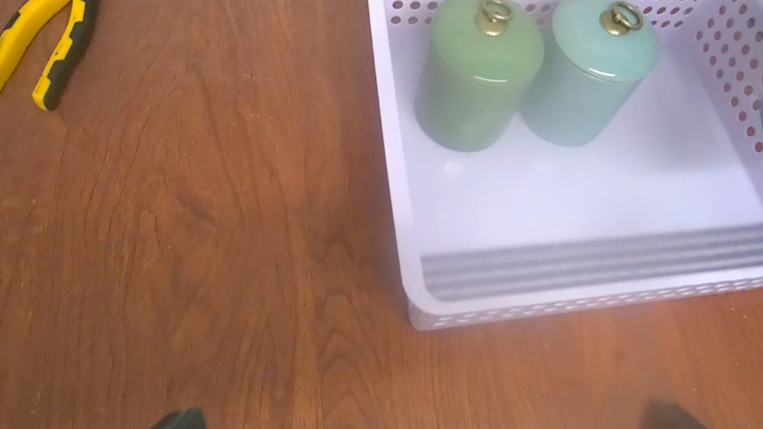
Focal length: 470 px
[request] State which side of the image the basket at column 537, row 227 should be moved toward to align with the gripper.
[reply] Left
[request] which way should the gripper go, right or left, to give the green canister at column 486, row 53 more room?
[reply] Left
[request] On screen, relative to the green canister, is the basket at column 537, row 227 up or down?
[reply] Down
